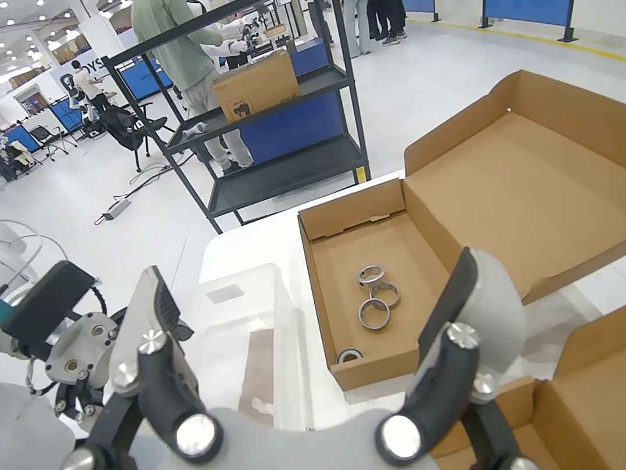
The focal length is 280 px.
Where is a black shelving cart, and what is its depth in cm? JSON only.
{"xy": [336, 155], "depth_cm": 142.8}
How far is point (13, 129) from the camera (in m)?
4.523
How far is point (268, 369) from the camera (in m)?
0.411
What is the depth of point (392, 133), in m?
2.264
